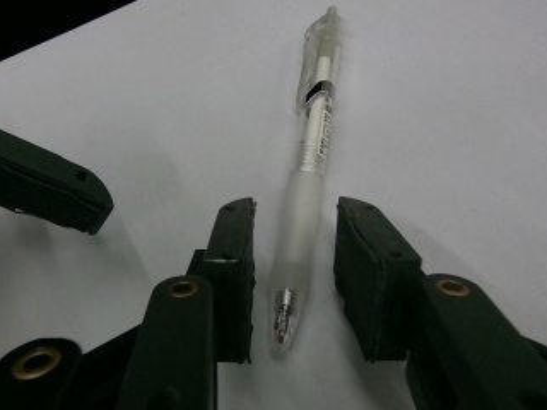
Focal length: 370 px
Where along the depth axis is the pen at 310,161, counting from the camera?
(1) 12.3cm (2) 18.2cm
1
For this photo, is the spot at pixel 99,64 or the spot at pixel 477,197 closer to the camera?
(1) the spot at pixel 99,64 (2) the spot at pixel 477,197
2
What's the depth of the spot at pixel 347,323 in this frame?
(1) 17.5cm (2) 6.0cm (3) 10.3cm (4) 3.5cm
3
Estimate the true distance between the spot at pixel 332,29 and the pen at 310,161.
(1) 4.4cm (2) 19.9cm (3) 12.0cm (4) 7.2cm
4
